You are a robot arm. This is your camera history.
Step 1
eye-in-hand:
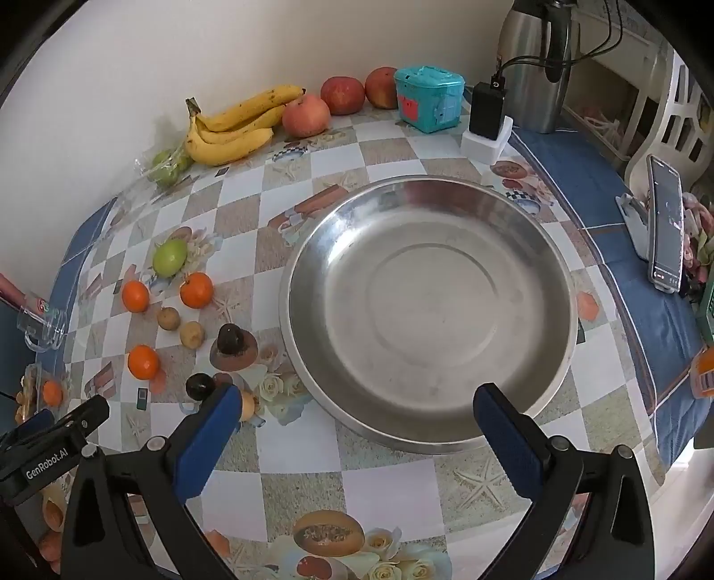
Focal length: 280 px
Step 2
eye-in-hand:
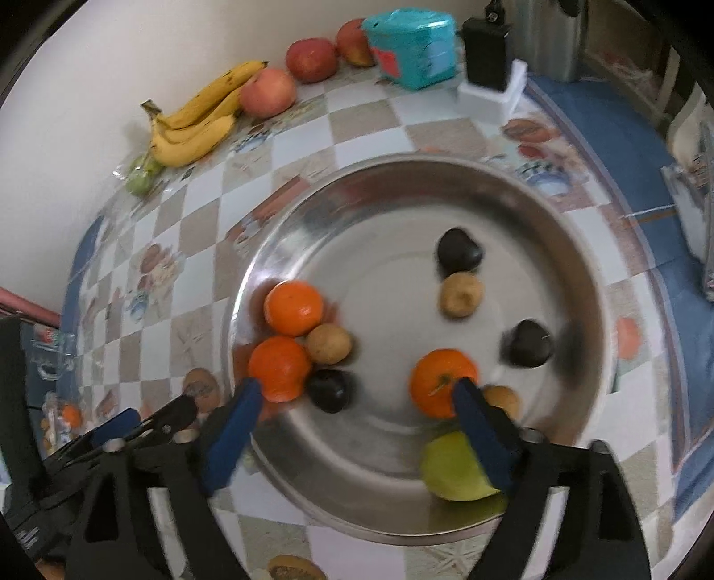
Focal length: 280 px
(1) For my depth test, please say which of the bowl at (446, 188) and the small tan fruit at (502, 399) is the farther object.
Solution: bowl
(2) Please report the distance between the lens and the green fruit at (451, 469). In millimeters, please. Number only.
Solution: 110
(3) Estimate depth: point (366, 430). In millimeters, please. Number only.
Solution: 157
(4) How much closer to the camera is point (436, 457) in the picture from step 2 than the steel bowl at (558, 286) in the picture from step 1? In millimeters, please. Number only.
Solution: 62
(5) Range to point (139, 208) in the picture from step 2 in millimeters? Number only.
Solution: 341
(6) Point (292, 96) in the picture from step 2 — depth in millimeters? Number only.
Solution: 258
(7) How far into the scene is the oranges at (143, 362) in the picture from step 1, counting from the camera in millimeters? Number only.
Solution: 211
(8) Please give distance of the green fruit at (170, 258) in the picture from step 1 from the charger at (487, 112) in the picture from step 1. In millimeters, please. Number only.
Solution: 405
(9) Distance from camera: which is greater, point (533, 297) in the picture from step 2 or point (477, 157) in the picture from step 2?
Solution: point (477, 157) in the picture from step 2
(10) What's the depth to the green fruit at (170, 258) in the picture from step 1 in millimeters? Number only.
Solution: 262
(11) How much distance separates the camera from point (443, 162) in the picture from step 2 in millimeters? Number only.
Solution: 153
